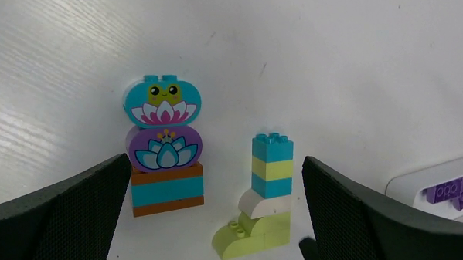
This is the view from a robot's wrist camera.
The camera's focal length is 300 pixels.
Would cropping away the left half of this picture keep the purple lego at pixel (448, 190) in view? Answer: yes
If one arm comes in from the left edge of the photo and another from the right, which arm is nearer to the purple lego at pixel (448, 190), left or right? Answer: right
